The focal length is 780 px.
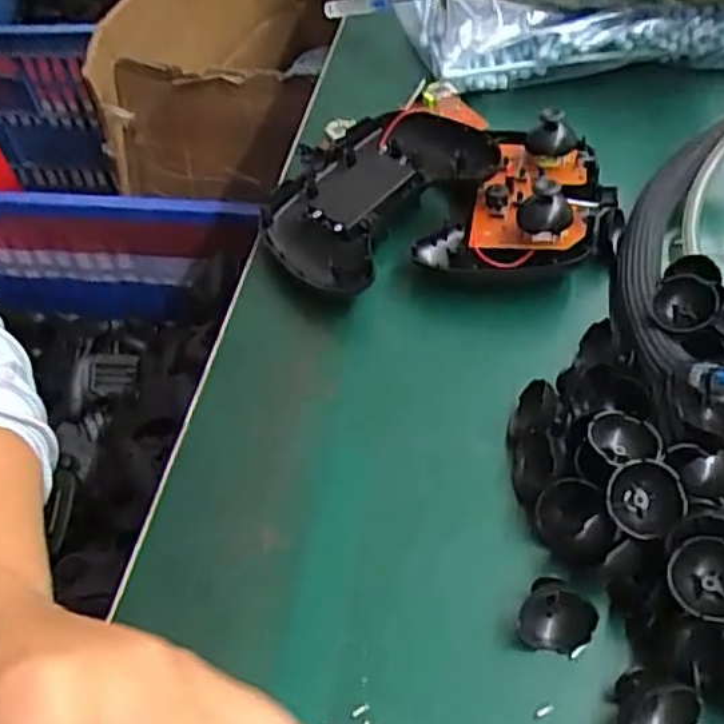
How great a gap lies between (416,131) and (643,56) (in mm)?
185

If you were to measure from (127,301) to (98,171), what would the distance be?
61.0 centimetres

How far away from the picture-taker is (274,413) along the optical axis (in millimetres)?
358

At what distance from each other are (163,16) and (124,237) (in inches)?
30.90

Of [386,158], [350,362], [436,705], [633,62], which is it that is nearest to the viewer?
[436,705]

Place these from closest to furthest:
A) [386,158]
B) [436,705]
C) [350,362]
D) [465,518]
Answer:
[436,705] < [465,518] < [350,362] < [386,158]

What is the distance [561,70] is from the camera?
0.504 meters

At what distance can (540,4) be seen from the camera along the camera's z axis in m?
0.496

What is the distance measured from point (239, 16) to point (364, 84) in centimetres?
111.3

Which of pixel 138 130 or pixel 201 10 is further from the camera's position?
pixel 201 10

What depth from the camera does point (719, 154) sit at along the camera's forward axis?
41.9 cm

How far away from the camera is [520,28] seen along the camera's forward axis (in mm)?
494

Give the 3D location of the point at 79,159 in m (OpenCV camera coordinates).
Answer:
(-0.595, -0.426, 1.624)

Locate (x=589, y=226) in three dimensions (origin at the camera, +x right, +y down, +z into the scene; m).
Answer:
(0.113, -0.067, 0.385)

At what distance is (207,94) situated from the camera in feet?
3.672

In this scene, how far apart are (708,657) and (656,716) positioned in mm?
26

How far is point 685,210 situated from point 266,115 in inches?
30.84

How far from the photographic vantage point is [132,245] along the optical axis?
108.4 centimetres

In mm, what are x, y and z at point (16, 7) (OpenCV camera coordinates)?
(-994, -1021, 2219)

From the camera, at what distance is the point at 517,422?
1.096ft

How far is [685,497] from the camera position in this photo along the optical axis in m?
0.278

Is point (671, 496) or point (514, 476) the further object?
point (514, 476)

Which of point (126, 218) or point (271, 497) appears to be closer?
point (271, 497)
